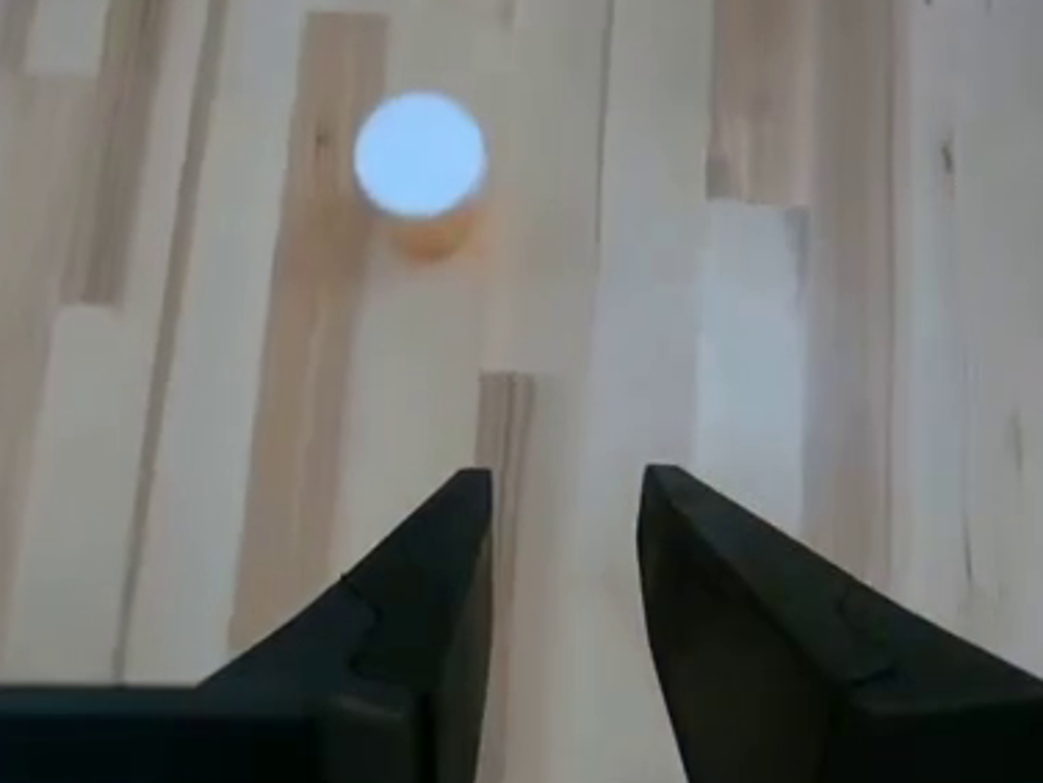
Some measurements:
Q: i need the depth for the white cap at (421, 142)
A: around 31.3 centimetres
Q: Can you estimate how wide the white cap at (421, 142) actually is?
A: around 4.5 centimetres
